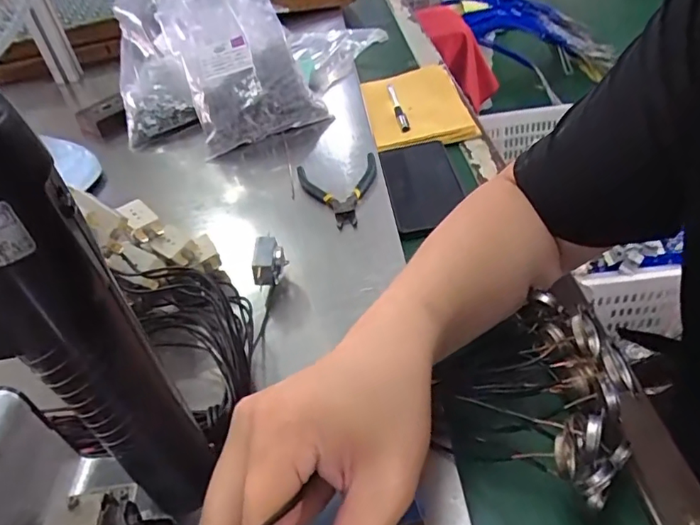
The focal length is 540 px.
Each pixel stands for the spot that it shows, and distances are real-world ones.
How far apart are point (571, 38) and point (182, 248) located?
8.457 ft

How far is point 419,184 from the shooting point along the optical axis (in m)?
0.684

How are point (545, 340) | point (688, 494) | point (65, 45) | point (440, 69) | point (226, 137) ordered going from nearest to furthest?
point (688, 494), point (545, 340), point (226, 137), point (440, 69), point (65, 45)

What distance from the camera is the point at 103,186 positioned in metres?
0.719

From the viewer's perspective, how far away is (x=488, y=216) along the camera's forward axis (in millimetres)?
390

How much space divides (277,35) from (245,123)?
0.163 m

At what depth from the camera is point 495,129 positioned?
172.1 centimetres

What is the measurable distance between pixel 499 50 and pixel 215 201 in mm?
2037

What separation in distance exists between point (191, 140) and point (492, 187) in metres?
0.497

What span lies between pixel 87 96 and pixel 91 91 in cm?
1.4

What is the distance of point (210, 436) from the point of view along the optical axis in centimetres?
35.7

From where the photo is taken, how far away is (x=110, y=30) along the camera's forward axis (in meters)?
1.038

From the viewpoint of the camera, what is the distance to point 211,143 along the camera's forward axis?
0.700 m

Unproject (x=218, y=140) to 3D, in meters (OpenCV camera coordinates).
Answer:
(-0.171, -0.158, 0.697)

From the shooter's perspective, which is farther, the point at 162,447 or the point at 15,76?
the point at 15,76

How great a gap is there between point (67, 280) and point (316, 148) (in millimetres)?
600

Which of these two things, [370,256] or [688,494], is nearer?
[688,494]

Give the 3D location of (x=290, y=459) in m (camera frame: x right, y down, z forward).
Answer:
(-0.022, 0.073, 0.198)

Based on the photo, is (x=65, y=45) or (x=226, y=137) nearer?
(x=226, y=137)

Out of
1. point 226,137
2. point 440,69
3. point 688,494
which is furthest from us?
point 440,69

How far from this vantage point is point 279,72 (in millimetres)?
712

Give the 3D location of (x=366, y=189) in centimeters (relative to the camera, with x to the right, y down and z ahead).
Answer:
(1.8, -7.9, 57.5)

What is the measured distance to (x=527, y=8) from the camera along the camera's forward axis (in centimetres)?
247.5
